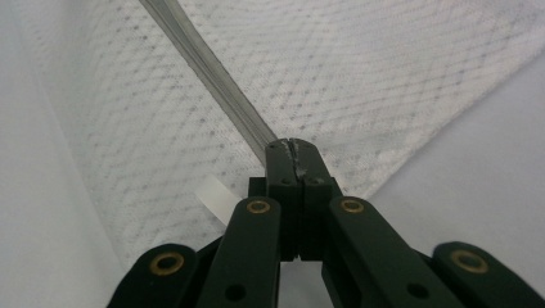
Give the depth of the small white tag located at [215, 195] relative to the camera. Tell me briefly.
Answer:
Its depth is about 3.7 in.
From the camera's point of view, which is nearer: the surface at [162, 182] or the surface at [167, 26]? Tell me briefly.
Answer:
the surface at [162, 182]
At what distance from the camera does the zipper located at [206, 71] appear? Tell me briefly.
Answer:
Depth: 5.2 in.
